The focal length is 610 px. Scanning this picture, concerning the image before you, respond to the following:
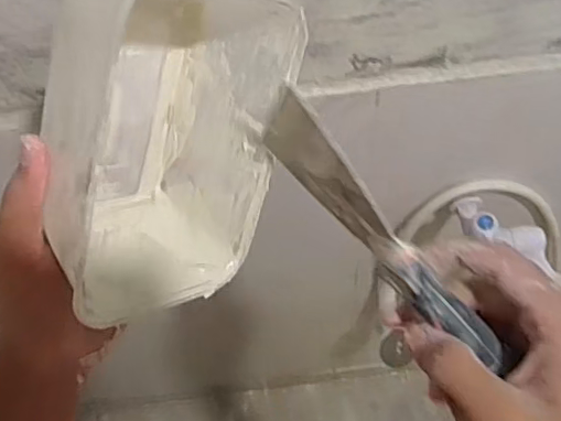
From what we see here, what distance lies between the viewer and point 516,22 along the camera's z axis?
515 mm

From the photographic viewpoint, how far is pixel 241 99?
352 mm

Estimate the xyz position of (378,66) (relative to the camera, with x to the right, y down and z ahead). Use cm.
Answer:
(8.9, -13.0, 55.3)

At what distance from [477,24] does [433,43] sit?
0.129ft

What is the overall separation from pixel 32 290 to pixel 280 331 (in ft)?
2.797

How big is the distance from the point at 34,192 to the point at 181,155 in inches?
3.88

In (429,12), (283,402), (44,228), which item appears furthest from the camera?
(283,402)

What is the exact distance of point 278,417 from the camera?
1.456m

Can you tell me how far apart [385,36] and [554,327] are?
12.85 inches

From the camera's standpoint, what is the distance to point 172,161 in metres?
0.387

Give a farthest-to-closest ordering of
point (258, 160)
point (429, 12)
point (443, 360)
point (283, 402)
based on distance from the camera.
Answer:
point (283, 402) > point (429, 12) > point (258, 160) > point (443, 360)

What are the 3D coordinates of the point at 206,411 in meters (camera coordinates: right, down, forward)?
(-0.174, 0.476, 1.464)

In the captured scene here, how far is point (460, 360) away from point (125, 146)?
221 millimetres

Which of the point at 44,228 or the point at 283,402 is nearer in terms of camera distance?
the point at 44,228

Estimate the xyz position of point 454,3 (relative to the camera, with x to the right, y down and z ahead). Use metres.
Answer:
(0.142, -0.168, 0.493)

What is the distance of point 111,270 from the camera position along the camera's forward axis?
34.6 cm

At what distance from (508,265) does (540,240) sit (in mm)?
467

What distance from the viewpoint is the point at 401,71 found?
555 mm

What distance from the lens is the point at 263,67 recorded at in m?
0.341

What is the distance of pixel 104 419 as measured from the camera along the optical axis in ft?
4.852

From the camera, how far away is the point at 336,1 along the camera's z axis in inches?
19.01

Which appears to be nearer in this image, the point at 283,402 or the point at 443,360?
the point at 443,360

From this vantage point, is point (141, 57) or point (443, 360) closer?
point (443, 360)
